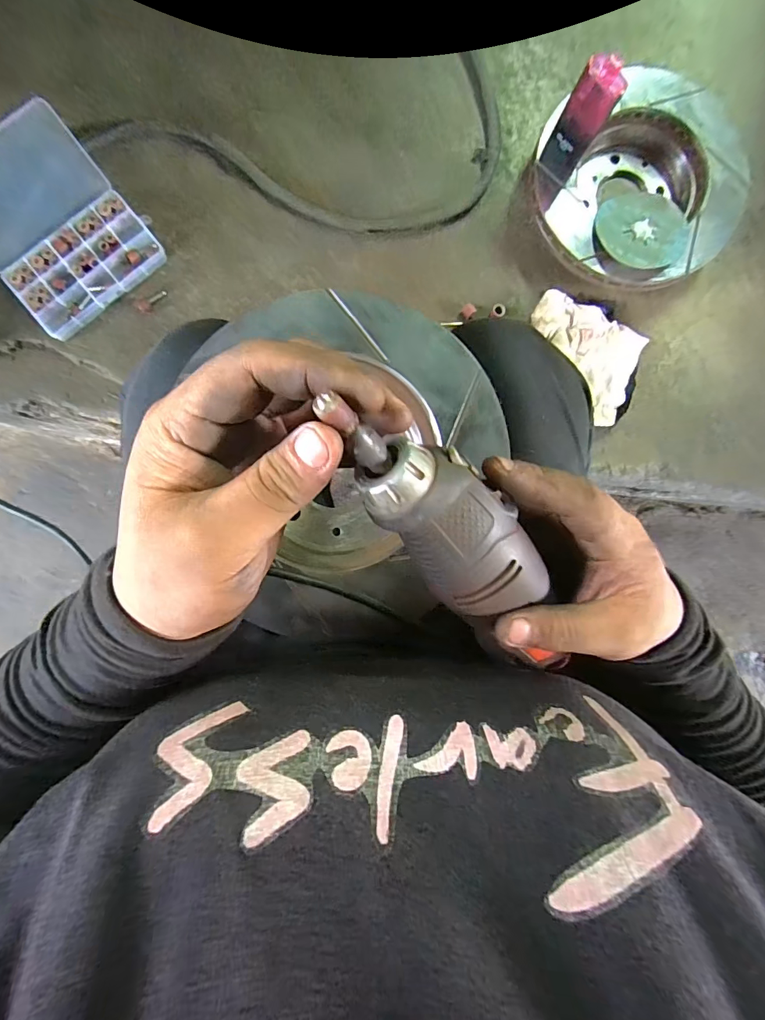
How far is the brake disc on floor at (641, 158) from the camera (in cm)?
53.2
